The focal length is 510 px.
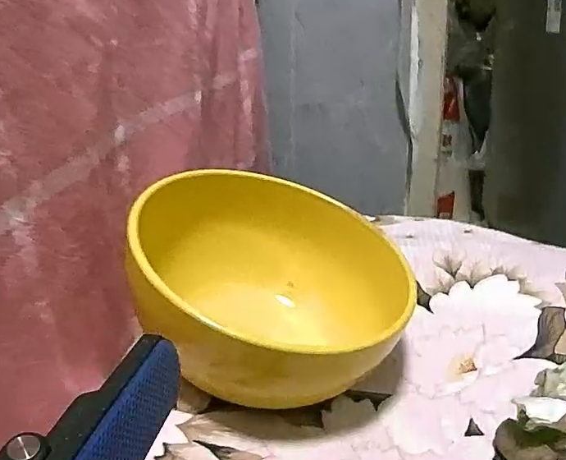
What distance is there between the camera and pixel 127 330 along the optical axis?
27.0 cm

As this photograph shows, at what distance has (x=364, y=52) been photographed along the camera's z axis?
62.8 cm

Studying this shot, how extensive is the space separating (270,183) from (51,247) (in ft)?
0.442

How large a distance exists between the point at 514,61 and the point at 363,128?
0.795 meters

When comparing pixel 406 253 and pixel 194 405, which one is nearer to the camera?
pixel 194 405

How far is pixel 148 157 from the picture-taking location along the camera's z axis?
301mm

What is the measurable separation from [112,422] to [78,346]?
0.505 ft

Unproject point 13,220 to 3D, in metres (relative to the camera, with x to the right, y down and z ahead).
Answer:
(-0.106, -0.002, 0.177)

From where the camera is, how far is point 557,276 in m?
0.294

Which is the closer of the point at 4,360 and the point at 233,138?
the point at 4,360

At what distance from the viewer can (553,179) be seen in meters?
1.026

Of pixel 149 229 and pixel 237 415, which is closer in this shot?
pixel 237 415

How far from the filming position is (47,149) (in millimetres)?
199

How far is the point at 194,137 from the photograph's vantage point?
362 mm

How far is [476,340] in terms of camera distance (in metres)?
0.265

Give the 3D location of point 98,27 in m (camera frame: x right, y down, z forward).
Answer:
(-0.097, -0.098, 0.229)

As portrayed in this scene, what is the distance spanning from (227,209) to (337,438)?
142 millimetres

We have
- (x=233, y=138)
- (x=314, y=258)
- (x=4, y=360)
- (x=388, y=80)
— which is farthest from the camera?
(x=388, y=80)

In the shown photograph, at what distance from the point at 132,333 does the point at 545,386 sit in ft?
0.720

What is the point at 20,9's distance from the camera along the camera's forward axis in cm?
16.6

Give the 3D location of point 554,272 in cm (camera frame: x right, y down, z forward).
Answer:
(17.9, 3.1, 30.2)

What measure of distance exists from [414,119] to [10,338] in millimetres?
595

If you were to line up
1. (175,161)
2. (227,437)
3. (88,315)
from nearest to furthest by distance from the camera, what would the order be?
(227,437) < (88,315) < (175,161)
